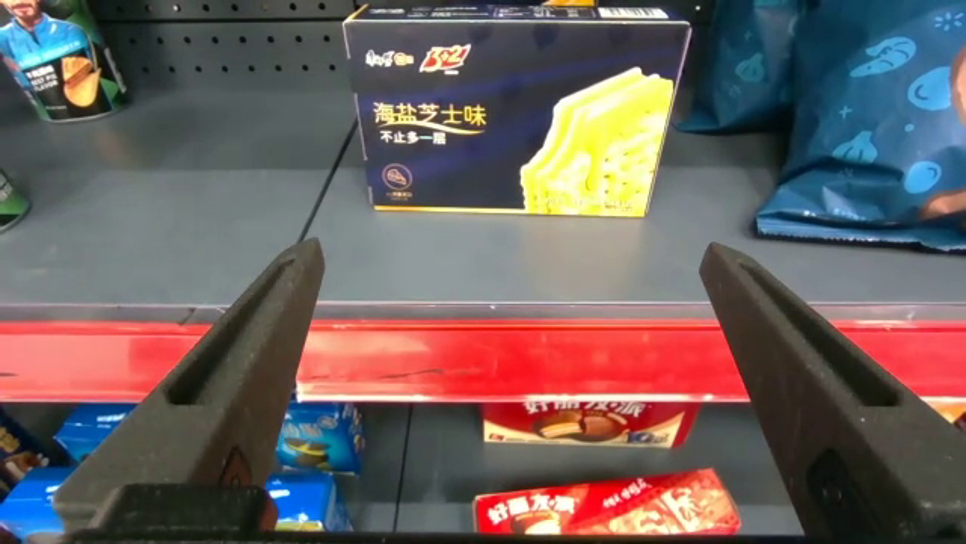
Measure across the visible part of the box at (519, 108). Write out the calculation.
Physical size: about 18.3 cm
Edge pixels: (354, 104), (671, 113)
Size in pixels = sqrt((671 - 354)^2 + (113 - 104)^2) = 317 px
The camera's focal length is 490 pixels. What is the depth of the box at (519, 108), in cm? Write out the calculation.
Depth = focal length * physical size / size in pixels = 490 * 18.3 / 317 = 28.3 cm
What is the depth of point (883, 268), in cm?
27.0
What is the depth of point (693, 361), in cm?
24.7
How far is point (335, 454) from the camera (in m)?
0.58
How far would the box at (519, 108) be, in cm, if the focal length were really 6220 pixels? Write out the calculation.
Depth = focal length * physical size / size in pixels = 6220 * 18.3 / 317 = 359.1 cm
